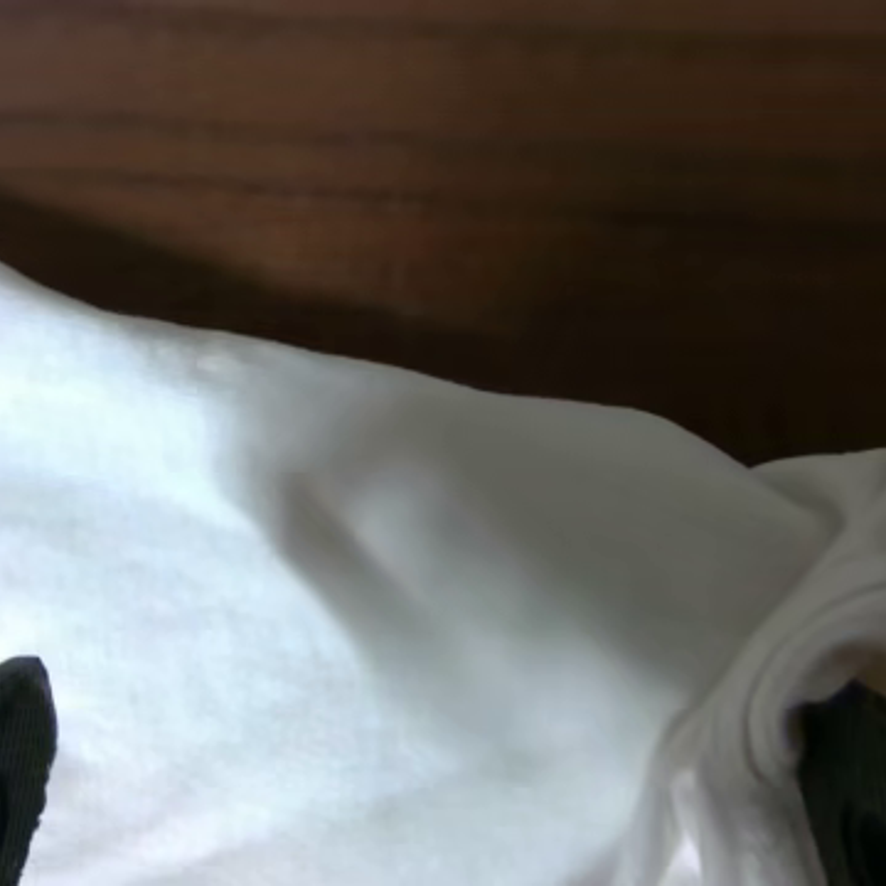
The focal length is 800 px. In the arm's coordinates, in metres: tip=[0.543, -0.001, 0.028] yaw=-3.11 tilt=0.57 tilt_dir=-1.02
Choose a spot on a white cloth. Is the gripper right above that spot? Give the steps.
White cloth: pixel (436, 618)
Going straight down, the gripper lands at: (473, 687)
Error right in the picture ≈ -0.006 m
Error up in the picture ≈ 0.010 m
Picture right, in the arm's axes = (cos(yaw), sin(yaw)) = (cos(-3.11), sin(-3.11)) = (-1.000, -0.032)
Picture up, in the arm's axes = (-sin(yaw), cos(yaw)) = (0.032, -1.000)
Move = error right × picture right + error up × picture up = -0.006 × (-1.000, -0.032) + 0.010 × (0.032, -1.000) = (0.006, -0.010) m
Goal = tip + move = (0.543, -0.001) + (0.006, -0.010) = (0.549, -0.011) m
Distance to move = √(0.006² + (-0.010)²) = 0.012 m
Lined up (within 0.02 m)? 0.012 < 0.02, so yes
